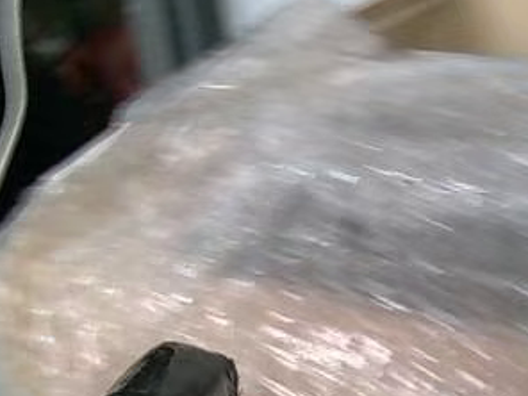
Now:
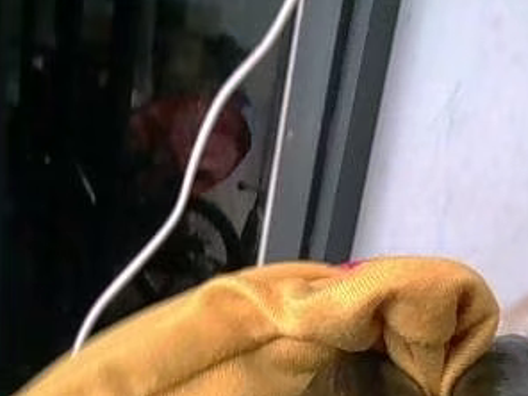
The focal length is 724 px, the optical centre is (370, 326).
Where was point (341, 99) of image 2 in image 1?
out of view
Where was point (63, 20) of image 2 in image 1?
out of view
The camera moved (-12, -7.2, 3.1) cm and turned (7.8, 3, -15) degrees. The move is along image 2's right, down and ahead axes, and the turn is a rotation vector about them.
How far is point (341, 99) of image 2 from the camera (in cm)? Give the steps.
Same point in image 1: out of view, so can't triangulate
Depth by eye ≈ 74.0 cm
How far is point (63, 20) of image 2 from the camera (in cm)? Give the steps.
Same point in image 1: out of view, so can't triangulate
Depth by eye ≈ 112.0 cm
